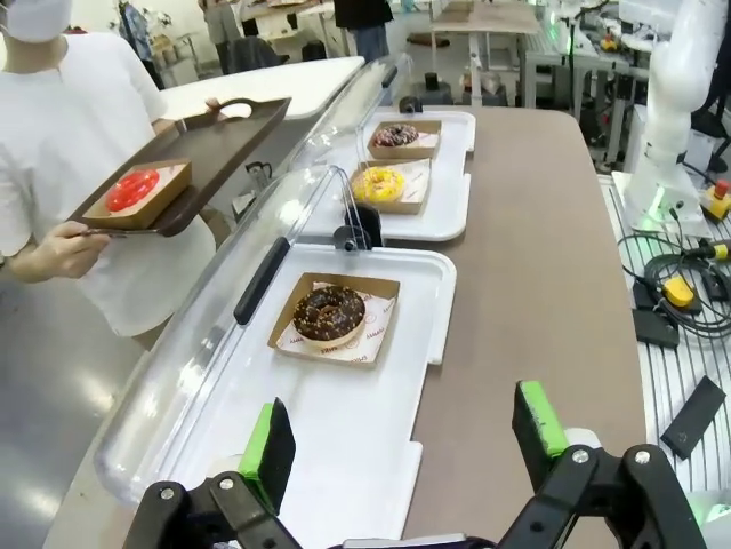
- required jaw opening for the chocolate donut seen at x=331, y=313: 90 mm
- deeper of the cardboard box seen at x=425, y=126 and the chocolate donut seen at x=331, y=313: The cardboard box
- depth of the white tray seen at x=351, y=414: 446 mm
